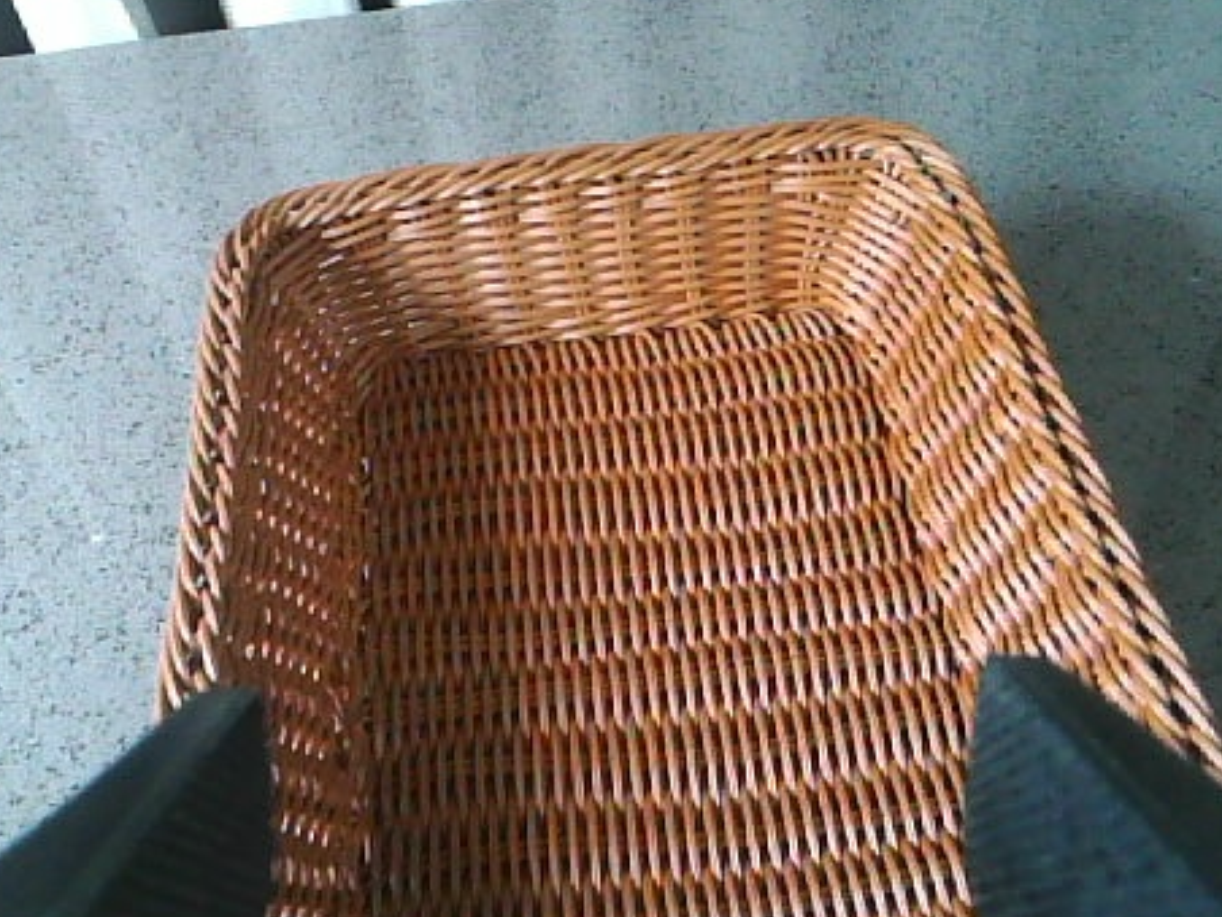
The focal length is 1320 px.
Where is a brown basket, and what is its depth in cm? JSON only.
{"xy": [636, 480], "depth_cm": 42.6}
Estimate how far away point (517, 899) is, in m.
0.343
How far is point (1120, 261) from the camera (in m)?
0.498
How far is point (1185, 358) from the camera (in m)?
0.465
